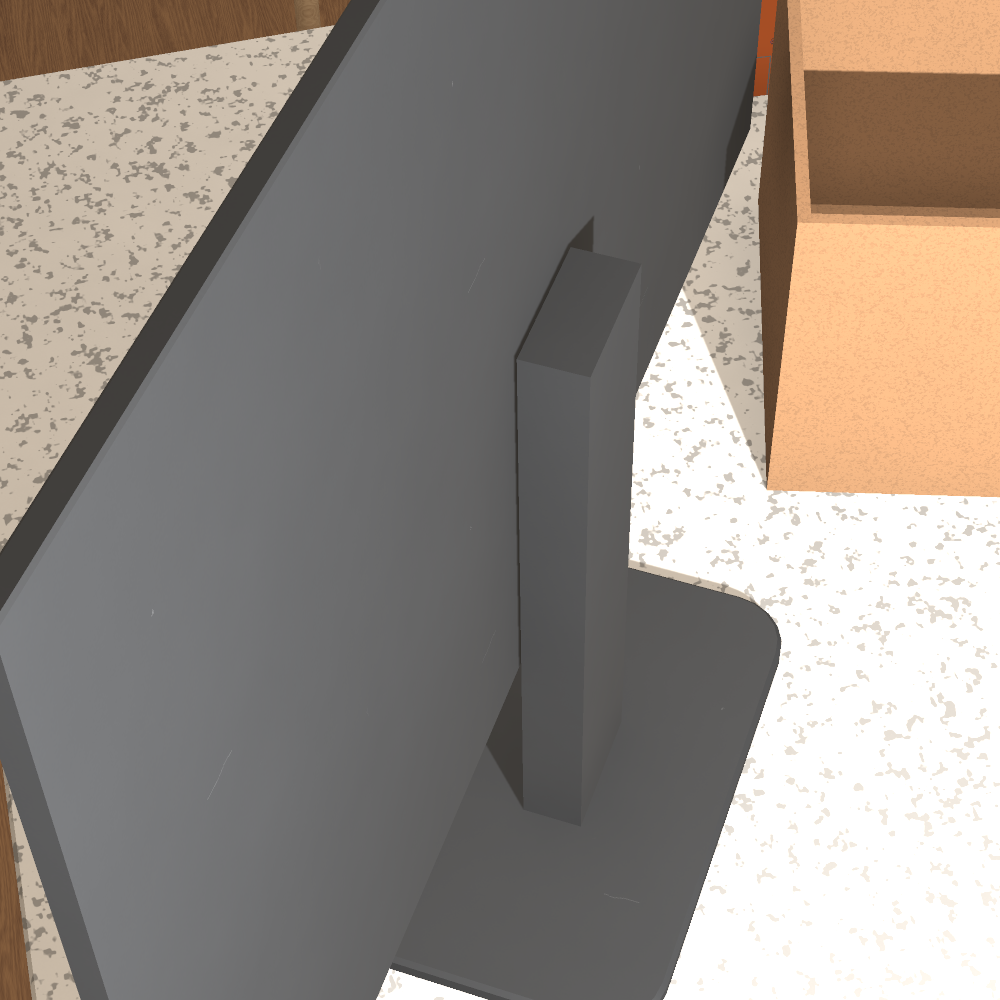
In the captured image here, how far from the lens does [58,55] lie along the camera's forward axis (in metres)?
2.699

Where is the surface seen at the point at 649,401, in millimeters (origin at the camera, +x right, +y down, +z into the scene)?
(72, -48, 1093)

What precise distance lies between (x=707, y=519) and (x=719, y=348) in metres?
0.110

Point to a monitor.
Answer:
(398, 540)

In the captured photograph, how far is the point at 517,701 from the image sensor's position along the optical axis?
968mm

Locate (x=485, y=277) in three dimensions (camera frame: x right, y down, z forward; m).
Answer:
(-0.004, -0.066, 0.670)

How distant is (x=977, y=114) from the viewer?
1125 millimetres

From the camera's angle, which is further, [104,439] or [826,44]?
[826,44]

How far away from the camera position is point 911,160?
115.0 cm

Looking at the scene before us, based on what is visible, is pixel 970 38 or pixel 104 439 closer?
pixel 104 439

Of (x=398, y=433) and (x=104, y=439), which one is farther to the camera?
(x=398, y=433)

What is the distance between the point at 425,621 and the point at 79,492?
0.285 meters

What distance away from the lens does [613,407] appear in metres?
0.770

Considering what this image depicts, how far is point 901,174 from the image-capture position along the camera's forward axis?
1.158 metres

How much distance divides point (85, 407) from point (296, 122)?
24.48 inches

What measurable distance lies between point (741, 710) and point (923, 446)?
0.519 ft

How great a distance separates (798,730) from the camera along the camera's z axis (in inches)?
38.13

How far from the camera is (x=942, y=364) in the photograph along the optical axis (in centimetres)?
98.5
